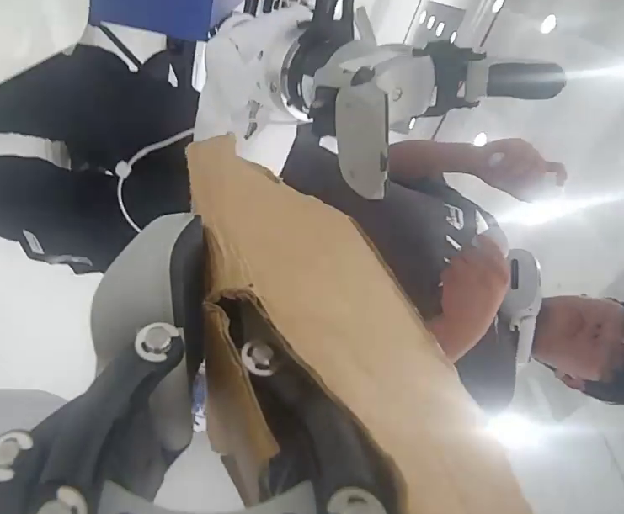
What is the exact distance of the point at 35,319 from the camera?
6.100 feet

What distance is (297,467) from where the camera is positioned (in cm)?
7.5

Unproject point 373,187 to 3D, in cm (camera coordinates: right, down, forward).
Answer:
(3.6, -4.2, 25.7)

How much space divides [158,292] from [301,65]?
261 mm

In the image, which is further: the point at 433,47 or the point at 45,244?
the point at 45,244

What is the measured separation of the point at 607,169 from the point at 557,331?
4785 mm

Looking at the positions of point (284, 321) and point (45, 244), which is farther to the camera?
point (45, 244)

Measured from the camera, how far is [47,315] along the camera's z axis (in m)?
1.993

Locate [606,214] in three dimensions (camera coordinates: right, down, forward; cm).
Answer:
(297.4, -42.9, 473.4)

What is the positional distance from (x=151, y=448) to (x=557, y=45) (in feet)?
23.103

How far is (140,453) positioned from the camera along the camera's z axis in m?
0.075

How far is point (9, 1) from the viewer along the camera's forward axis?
322 millimetres

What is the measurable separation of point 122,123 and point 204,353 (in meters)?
0.805

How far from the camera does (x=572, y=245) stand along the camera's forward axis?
506.8cm

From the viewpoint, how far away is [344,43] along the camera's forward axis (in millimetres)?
310

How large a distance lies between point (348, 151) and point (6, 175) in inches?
32.34

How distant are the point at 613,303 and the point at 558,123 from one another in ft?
17.818

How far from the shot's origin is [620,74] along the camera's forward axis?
4855mm

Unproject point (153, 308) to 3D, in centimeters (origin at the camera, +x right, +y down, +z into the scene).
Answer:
(-3.9, 1.3, 9.6)

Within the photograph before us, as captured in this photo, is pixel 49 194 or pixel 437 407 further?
pixel 49 194

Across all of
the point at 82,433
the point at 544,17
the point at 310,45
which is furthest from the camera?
the point at 544,17

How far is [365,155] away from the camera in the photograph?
259 millimetres

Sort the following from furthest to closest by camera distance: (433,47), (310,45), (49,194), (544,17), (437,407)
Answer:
(544,17) → (49,194) → (310,45) → (433,47) → (437,407)
